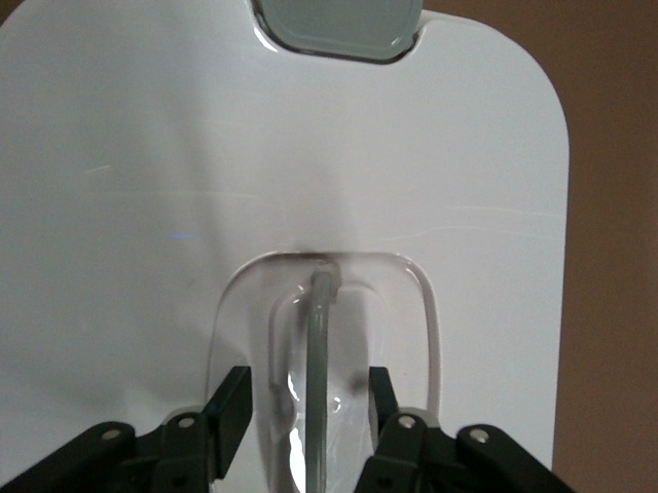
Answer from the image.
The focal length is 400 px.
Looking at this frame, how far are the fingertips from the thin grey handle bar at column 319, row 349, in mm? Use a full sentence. Measured at the fingertips, my distance to the thin grey handle bar at column 319, row 349 is 27 mm.
